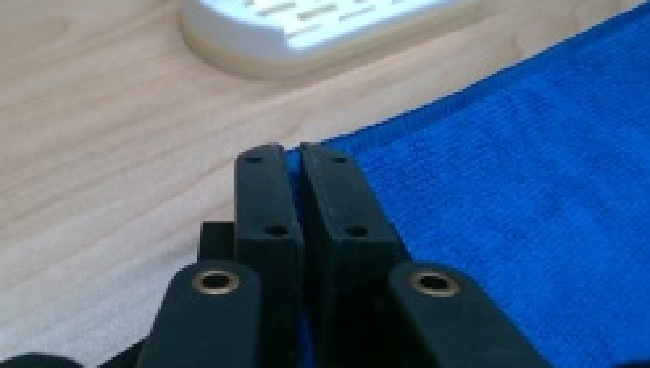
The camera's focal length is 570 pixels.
Of the two, point (393, 343) and point (153, 22), which is closest to the camera? Format: JSON
=> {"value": "point (393, 343)"}
Estimate, in the real 3D scene, the distance from point (211, 124) to point (153, 22). (in inches) Format: JSON
=> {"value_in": 2.5}
In the actual world, point (393, 343) is how far from point (440, 366)? (in inches) Format: JSON
=> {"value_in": 0.5}
Camera-to-point (96, 222) range? (in inches) Format: JSON
=> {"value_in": 6.4}
Along the camera's depth axis, how much farther is point (211, 124) than point (440, 366)? (in inches) Format: JSON
=> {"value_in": 5.5}
Give the depth of point (548, 59) relative to the camera. (in inches) Format: JSON
=> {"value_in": 9.8}
